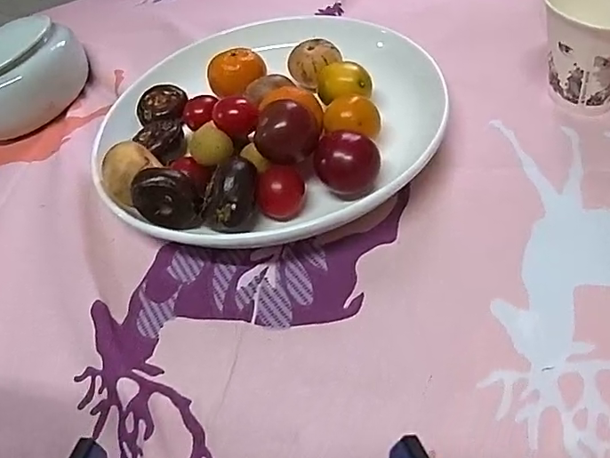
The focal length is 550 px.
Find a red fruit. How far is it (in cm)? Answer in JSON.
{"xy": [349, 159], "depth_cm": 30.8}
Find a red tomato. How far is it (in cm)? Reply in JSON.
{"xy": [236, 115], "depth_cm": 33.3}
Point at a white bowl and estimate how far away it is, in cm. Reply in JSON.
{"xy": [23, 75], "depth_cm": 43.5}
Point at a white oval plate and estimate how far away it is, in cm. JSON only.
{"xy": [413, 99], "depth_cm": 36.0}
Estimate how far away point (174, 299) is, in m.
0.330
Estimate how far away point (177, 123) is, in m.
0.399
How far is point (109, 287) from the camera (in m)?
0.342
